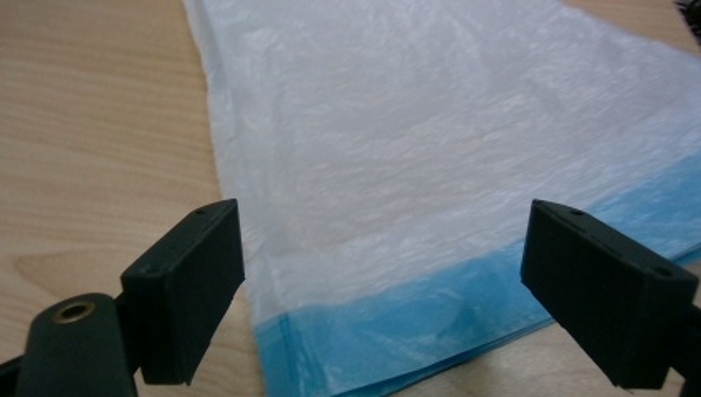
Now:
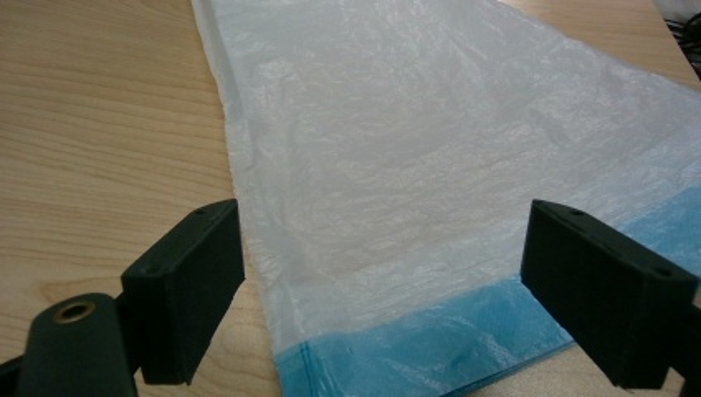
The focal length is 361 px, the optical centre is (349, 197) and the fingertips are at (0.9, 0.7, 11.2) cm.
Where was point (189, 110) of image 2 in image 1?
[171, 81]
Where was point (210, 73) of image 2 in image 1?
[194, 43]
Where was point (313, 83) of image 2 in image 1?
[300, 53]
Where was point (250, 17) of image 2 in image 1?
out of view
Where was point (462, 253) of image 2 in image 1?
[450, 225]
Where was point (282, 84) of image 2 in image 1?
[268, 55]
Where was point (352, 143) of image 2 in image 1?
[340, 114]
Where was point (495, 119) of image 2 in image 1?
[488, 90]
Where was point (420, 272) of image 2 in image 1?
[407, 244]
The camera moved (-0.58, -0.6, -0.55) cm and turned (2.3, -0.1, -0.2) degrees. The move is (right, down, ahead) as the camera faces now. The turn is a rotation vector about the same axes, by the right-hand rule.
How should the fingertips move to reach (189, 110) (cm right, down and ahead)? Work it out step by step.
Same point in image 1: (171, 81)
Lens distortion: small
Without the rotation = (171, 81) rotated by (-2.3, 0.1, 0.2) degrees = (174, 96)
Disparity in x = 174 - 189 = -15 px
Pixels from centre = 174 - 349 = -175 px
Depth = (focal length * move right - pixels from centre * move ahead) / disparity = (361 * (-0.58) - (-175) * (-0.55)) / (-15) = (-209.38 - 96.25) / (-15) = -305.63 / (-15) = 20.4 cm
Right of the camera = (x - centre x) * depth / focal length = (189 - 349) * 20.4 / 361 = -9.0 cm
Down from the camera = (y - centre y) * depth / focal length = (110 - 197) * 20.4 / 361 = -4.9 cm
From the fingertips = (right, down, depth) - fingertips = (-9.0, -4.9, 20.4) - (0.9, 0.7, 11.2) = (-9.9, -5.6, 9.2) cm
Is that point where the fingertips would close? no
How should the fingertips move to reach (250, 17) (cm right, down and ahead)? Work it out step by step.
Same point in image 1: out of view, so can't triangulate
Estimated depth ~ 27.7 cm
Right of the camera ~ -7.7 cm
Down from the camera ~ -14.0 cm
From the fingertips = (right, down, depth) - fingertips = (-7.7, -14.0, 27.7) - (0.9, 0.7, 11.2) = (-8.6, -14.7, 16.5) cm
Is that point where the fingertips would close? no
